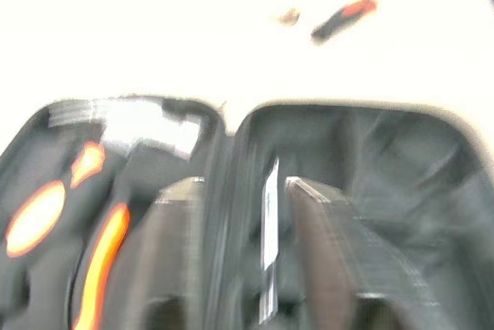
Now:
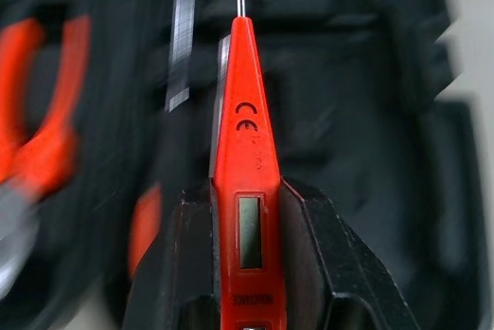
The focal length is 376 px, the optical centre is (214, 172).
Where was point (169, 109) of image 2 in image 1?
[264, 321]
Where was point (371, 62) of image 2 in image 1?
[456, 278]
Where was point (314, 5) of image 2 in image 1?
[397, 219]
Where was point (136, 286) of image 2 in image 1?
on the gripper
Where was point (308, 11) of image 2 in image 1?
[391, 225]
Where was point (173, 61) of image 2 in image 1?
[264, 268]
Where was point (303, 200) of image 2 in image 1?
on the gripper
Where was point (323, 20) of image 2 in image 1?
[404, 233]
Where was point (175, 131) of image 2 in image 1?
out of view
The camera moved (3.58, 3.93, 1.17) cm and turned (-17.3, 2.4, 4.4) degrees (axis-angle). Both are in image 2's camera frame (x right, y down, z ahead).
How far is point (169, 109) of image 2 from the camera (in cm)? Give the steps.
Match in image 1: (264, 321)
Lens distortion: small
Corrected for the turn = (264, 321) rotated by (17.3, -2.4, -4.4) degrees = (251, 197)
Disparity in y = 197 − 109 = 88 px
Pixels from centre = 197 − 172 = 25 px
Depth = (focal length × move down − pixels from centre × move ahead) / disparity = (376 × 3.93 − 25 × 1.17) / 88 = (1477.68 − 29.25) / 88 = 1448.43 / 88 = 16.5 cm
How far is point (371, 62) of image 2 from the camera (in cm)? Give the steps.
Match in image 1: (456, 278)
Lens distortion: small
Corrected for the turn = (456, 278) rotated by (17.3, -2.4, -4.4) degrees = (430, 144)
Disparity in y = 144 − 62 = 82 px
Pixels from centre = 144 − 172 = -28 px
Depth = (focal length × move down − pixels from centre × move ahead) / disparity = (376 × 3.93 − (-28) × 1.17) / 82 = (1477.68 − (-32.76)) / 82 = 1510.44 / 82 = 18.4 cm
